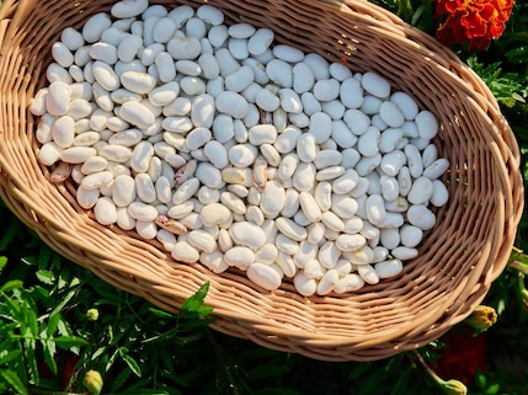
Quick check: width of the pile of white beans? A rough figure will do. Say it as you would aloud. Five inches.
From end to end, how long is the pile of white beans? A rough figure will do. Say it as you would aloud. Nine inches.
